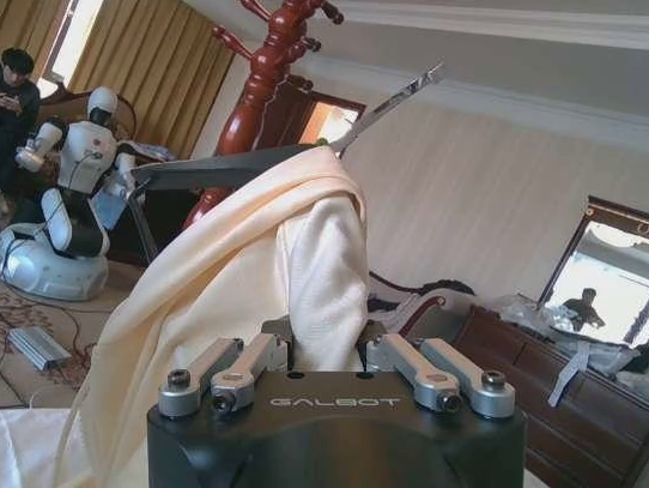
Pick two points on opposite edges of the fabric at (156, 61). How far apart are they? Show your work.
Actual size ≈ 144.1 cm
Opposite edges: (91, 33), (218, 89)
Size in pixels = sqrt((218 - 91)^2 + (89 - 33)^2) = 139 px
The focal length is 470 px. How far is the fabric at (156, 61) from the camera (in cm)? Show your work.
Depth = focal length * actual size / size in pixels = 470 * 144.1 / 139 = 487.2 cm
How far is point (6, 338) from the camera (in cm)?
199.5
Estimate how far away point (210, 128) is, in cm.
542.6
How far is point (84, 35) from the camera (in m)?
4.658
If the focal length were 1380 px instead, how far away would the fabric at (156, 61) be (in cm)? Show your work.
Depth = focal length * actual size / size in pixels = 1380 * 144.1 / 139 = 1430.6 cm
